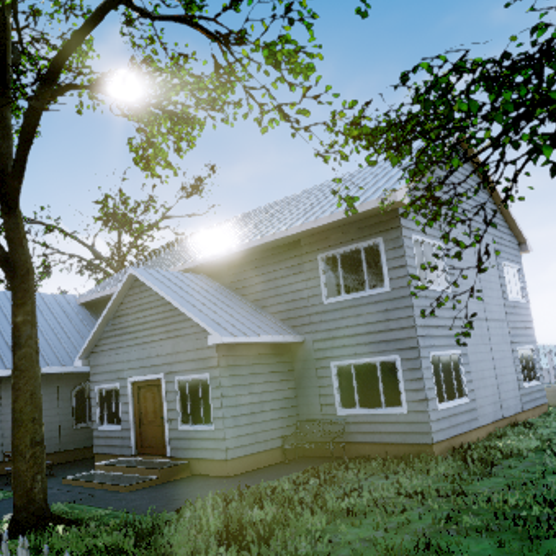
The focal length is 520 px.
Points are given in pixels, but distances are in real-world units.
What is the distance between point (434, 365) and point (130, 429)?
866 cm

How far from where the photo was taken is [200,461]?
1297 cm

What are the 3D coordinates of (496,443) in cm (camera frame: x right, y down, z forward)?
(511, 399, 1282)

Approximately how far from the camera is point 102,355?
1609cm

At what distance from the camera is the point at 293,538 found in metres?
7.08

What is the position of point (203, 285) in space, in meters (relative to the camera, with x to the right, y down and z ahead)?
(-2.37, 0.28, 16.04)

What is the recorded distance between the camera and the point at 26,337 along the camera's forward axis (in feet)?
30.9

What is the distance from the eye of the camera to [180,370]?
13.6 m

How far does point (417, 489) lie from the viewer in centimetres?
943

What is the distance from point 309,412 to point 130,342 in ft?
18.5

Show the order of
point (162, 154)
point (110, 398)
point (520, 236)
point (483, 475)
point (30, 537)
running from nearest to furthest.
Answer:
point (30, 537) < point (483, 475) < point (162, 154) < point (110, 398) < point (520, 236)

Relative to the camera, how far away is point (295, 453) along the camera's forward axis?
14.4 meters

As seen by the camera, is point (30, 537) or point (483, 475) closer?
point (30, 537)

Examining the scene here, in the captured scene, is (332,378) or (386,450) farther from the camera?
(332,378)

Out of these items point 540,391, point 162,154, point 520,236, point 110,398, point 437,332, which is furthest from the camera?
point 520,236

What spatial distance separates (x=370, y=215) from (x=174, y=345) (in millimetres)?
6200

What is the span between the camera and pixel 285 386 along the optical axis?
14618 mm

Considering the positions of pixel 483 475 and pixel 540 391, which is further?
pixel 540 391

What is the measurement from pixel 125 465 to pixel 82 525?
4684 mm

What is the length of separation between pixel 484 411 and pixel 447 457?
9.89ft

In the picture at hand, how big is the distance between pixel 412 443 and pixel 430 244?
5319 mm

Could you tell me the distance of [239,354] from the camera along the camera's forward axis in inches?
529

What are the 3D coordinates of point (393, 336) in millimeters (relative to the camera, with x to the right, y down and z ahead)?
(2786, 1493, 13252)
